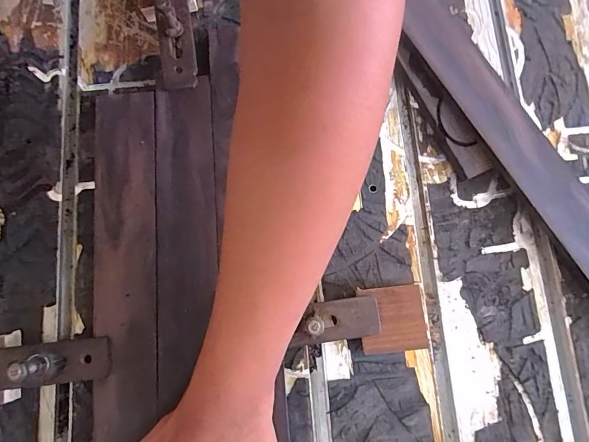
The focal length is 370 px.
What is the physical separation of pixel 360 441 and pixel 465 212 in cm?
20.5

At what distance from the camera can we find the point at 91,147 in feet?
1.050

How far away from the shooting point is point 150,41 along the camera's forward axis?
0.349 m

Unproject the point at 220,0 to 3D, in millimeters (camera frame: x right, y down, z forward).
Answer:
(-71, -210, 356)

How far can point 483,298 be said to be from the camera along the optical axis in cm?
30.8

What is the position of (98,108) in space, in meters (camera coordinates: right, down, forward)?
(-0.171, -0.098, 0.327)

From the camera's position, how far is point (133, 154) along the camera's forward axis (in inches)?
12.45

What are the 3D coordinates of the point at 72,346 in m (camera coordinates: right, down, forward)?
(-0.168, 0.095, 0.283)

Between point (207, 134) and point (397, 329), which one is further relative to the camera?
point (207, 134)

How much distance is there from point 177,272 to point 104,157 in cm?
11.7

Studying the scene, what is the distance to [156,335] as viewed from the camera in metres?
0.290

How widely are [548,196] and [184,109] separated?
312 millimetres

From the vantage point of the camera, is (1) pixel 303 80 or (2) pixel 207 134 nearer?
(1) pixel 303 80

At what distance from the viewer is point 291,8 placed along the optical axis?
0.149 metres

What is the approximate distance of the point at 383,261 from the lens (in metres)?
0.313

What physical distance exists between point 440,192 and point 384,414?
188 mm

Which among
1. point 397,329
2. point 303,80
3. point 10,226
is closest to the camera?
point 303,80

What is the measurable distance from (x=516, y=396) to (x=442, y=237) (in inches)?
5.33

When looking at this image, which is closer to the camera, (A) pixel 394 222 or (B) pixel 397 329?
(B) pixel 397 329

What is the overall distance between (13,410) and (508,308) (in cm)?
40.0

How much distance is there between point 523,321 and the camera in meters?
0.305

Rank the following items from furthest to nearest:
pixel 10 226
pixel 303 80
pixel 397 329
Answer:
pixel 10 226
pixel 397 329
pixel 303 80

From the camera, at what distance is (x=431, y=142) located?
331 millimetres
